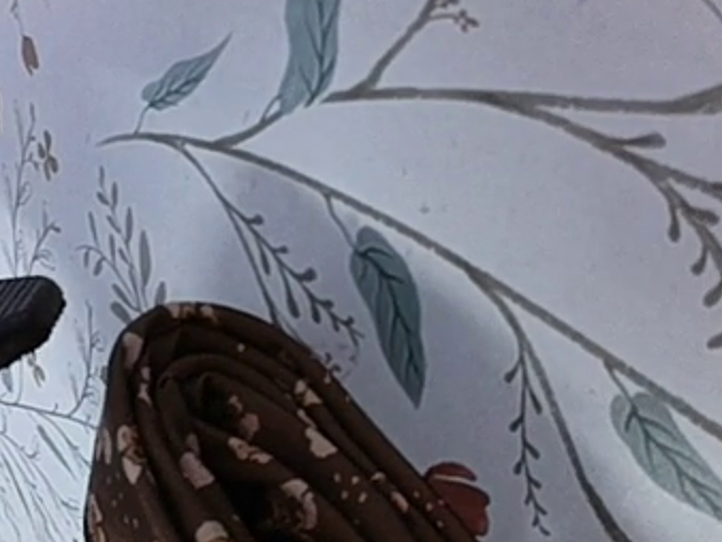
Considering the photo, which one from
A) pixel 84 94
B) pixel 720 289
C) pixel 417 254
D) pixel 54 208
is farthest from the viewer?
pixel 54 208

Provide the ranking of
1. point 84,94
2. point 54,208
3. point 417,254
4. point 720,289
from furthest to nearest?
point 54,208 > point 84,94 > point 417,254 > point 720,289

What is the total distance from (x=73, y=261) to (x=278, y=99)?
0.09m

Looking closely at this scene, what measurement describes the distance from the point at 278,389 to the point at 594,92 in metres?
0.06

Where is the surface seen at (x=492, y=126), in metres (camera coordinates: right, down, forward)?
(0.014, -0.016, 0.077)

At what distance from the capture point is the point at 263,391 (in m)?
0.10

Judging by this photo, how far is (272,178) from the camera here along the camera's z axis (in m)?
0.10

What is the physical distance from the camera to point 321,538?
85 millimetres

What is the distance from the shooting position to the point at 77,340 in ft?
0.58

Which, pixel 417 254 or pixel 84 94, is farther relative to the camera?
pixel 84 94

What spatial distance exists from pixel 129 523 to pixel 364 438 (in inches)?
1.34

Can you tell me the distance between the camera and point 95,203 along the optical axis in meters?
0.15

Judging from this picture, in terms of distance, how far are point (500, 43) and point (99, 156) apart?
9.9cm

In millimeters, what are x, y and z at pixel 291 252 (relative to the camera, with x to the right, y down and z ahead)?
(-10, -3, 105)

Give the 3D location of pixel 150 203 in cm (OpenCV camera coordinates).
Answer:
(-3.9, -1.3, 13.2)

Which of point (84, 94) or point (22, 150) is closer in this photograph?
point (84, 94)

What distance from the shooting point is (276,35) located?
98 millimetres

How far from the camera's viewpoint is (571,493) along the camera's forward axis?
3.11 inches

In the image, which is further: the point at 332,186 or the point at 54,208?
the point at 54,208

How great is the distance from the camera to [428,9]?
0.08 m

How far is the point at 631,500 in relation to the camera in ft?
0.24

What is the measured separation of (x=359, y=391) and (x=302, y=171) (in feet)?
0.10

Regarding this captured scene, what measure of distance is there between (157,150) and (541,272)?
0.258ft
